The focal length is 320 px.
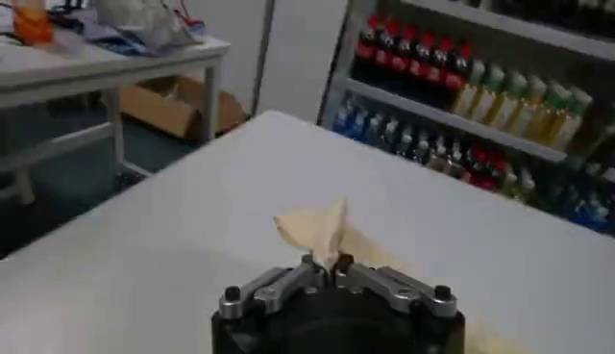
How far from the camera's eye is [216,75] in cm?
107.7

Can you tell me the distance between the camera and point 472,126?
1.200 metres

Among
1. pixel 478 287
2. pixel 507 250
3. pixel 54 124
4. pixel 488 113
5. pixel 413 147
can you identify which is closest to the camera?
pixel 478 287

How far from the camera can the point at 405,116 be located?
1.491 m

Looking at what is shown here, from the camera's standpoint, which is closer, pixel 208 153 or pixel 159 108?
pixel 208 153

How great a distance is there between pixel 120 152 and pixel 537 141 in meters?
1.725

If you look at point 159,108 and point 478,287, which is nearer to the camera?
point 478,287

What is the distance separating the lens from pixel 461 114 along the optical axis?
1.228 m

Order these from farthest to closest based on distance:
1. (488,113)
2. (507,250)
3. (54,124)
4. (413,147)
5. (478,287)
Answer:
(54,124)
(413,147)
(488,113)
(507,250)
(478,287)

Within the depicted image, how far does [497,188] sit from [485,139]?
0.708 ft

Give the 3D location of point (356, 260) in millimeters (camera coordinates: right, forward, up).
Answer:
(52, 339, -84)

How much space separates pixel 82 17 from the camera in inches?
29.80

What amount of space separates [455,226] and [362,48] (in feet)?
3.293

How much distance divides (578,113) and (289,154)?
46.01 inches

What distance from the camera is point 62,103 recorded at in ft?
6.591

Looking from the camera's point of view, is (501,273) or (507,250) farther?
(507,250)

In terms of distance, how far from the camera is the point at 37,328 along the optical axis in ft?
0.696

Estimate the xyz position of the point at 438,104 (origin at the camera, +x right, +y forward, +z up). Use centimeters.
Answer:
(51.2, 124.5, 30.2)

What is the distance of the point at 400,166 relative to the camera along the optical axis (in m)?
0.557

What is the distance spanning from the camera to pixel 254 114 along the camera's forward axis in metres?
2.244

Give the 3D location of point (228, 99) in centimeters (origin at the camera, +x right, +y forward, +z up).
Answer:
(-54.4, 214.2, 55.1)

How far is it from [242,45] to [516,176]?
1717mm

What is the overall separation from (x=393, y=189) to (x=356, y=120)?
3.173 feet
